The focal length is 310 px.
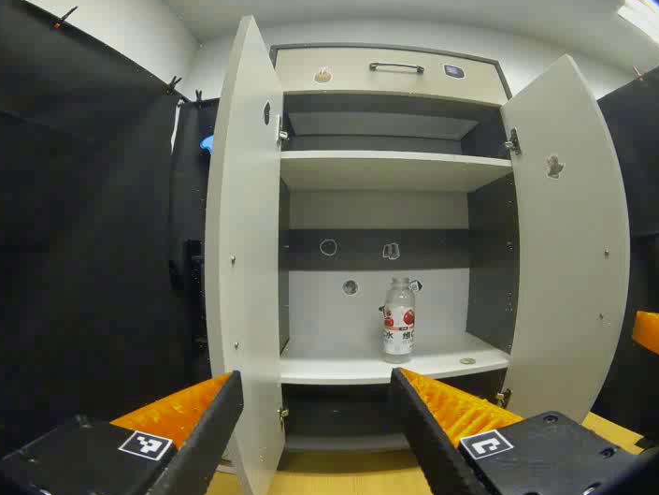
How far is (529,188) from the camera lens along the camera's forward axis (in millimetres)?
446

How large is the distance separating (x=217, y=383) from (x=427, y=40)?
2.028m

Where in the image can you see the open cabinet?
(394, 172)

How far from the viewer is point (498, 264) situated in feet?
1.900

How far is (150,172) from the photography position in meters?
0.911

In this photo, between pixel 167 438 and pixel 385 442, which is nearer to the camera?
pixel 167 438

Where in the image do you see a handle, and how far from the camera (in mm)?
(396, 68), 486 mm

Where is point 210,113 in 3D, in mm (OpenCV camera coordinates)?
(-485, -620, 1058)

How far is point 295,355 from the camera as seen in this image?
0.600 metres

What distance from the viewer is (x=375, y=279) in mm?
733

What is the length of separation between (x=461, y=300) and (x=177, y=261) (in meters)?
0.996

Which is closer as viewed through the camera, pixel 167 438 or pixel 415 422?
pixel 167 438

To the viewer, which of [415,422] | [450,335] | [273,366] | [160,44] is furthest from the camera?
[160,44]

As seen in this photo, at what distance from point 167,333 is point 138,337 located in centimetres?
16.8

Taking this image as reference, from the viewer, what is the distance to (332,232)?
28.62 inches

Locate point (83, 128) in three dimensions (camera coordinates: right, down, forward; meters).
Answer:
(-0.696, -0.379, 0.572)

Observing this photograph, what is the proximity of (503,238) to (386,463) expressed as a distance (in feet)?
2.113

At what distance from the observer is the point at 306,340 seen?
718 millimetres

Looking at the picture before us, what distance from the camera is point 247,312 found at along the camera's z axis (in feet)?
0.970

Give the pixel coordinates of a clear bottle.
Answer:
[400,317]
